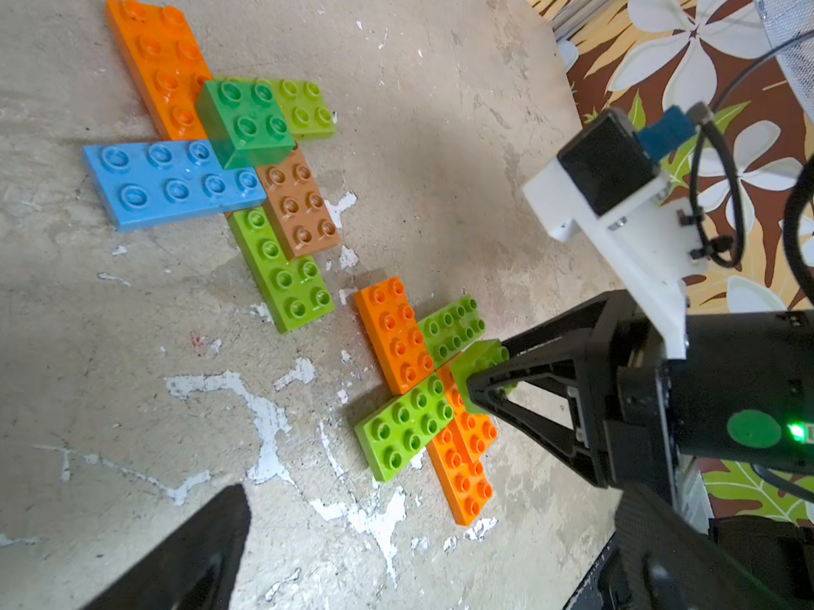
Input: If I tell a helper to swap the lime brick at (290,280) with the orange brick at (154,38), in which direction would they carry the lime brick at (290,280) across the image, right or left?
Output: left
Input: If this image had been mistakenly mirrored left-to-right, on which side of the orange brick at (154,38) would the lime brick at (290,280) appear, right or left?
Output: left
